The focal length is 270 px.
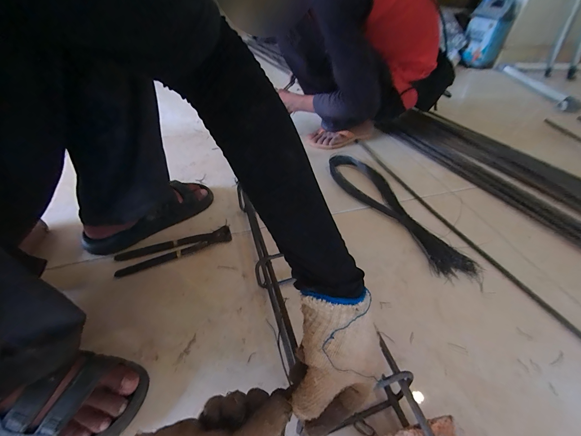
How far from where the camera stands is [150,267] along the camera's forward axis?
0.51 metres

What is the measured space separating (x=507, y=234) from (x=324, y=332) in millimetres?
572

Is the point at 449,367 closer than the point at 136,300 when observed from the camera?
Yes

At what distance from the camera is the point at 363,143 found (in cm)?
87.8

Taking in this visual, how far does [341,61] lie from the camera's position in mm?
635

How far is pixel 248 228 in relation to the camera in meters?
0.59

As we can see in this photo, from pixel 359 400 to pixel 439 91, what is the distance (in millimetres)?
793

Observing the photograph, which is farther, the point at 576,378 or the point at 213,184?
the point at 213,184

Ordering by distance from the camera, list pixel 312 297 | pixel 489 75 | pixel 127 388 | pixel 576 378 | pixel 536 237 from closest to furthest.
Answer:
1. pixel 312 297
2. pixel 127 388
3. pixel 576 378
4. pixel 536 237
5. pixel 489 75

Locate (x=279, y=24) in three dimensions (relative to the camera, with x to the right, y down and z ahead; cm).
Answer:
(-2.8, -49.9, 68.8)

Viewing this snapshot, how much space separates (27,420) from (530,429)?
60.7cm

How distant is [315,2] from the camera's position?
22.54 inches

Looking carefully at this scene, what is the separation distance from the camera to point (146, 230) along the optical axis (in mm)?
561

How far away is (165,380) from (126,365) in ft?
0.19

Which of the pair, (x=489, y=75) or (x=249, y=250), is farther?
(x=489, y=75)

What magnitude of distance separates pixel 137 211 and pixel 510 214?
818mm

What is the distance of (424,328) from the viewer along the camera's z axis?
43.1cm

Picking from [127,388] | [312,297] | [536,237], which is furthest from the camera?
[536,237]

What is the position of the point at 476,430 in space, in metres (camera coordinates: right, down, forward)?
(0.235, 0.269, 0.336)

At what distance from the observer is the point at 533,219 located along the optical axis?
0.61 m

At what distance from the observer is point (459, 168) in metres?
0.76

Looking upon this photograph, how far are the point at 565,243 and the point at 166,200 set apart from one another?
830 millimetres

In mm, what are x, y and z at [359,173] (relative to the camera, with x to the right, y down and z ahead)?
(188, -122, 728)
